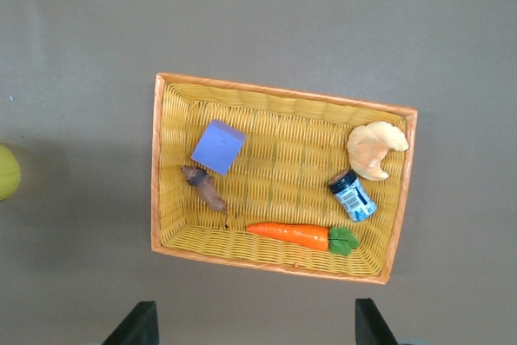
Input: Estimate the left/right move needed to align the gripper with the yellow basket near (x=298, y=130). [mm]
Output: 45 millimetres to the right.
Input: Give the up/down error between the gripper's forward axis and the yellow basket near (x=298, y=130), measured in the wrist camera view. [mm]
Output: 98 millimetres up.
Input: How far does the hand need to go straight ahead to be even with the yellow basket near (x=298, y=130)? [mm]
Output: 411 millimetres.
